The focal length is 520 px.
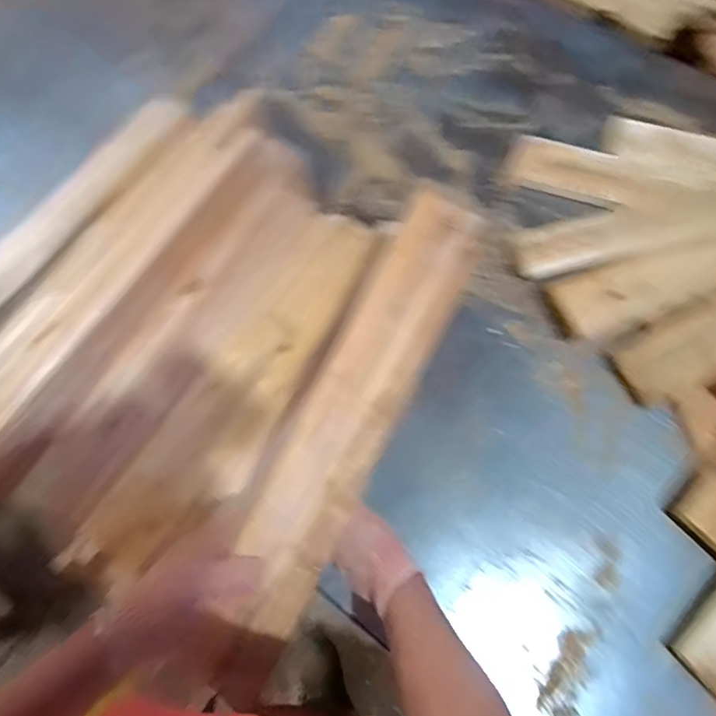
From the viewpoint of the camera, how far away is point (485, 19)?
1004 millimetres

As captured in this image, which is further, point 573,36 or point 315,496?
point 573,36

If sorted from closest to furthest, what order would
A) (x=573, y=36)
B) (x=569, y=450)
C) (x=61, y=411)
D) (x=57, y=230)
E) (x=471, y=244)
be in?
(x=471, y=244) < (x=61, y=411) < (x=569, y=450) < (x=57, y=230) < (x=573, y=36)

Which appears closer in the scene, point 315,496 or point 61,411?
point 315,496

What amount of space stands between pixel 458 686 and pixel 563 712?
9.57 inches

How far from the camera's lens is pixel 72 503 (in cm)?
58.7

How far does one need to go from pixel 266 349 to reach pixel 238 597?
282mm

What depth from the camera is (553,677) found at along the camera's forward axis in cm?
57.9

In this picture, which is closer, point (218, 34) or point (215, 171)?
point (215, 171)

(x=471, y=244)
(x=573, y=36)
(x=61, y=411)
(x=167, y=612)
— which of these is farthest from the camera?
(x=573, y=36)

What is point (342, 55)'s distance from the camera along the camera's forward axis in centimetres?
93.8

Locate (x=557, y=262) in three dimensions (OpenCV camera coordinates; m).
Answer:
(0.272, -0.130, 0.712)

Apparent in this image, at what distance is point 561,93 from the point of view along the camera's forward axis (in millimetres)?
861

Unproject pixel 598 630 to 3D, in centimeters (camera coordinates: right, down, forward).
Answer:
(28.0, 31.8, 60.0)

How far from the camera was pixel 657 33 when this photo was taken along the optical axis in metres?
1.04

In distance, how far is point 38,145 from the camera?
0.96 meters

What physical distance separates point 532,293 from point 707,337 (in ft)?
0.73

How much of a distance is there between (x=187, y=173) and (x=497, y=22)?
2.369 feet

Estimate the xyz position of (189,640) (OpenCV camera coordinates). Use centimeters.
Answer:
(-13.9, 23.2, 41.6)

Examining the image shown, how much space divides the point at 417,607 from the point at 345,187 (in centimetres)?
59.8

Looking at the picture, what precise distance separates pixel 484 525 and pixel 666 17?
106.4cm

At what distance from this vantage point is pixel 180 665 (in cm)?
41.4

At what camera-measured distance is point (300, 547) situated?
1.463ft
